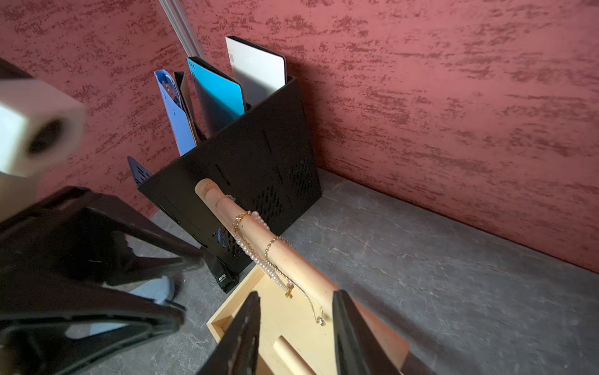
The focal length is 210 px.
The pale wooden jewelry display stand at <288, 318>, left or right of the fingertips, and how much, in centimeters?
Left by 1.5 centimeters.

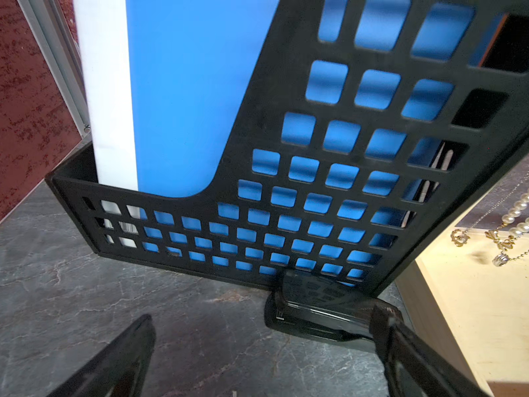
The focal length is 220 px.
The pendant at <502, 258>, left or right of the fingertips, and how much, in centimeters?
Right by 26.8 centimeters.

